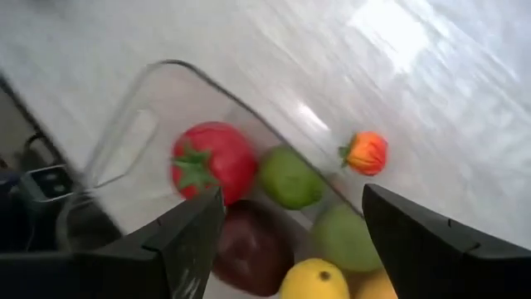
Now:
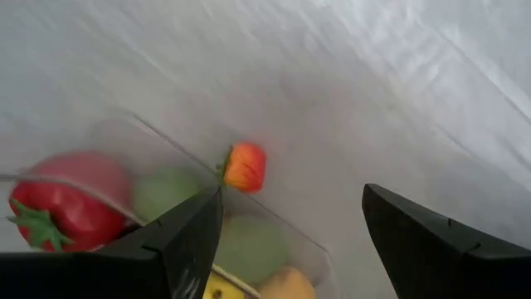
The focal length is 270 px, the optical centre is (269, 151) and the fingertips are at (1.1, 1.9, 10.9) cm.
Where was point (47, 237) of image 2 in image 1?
[193, 180]
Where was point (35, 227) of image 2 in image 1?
[186, 172]
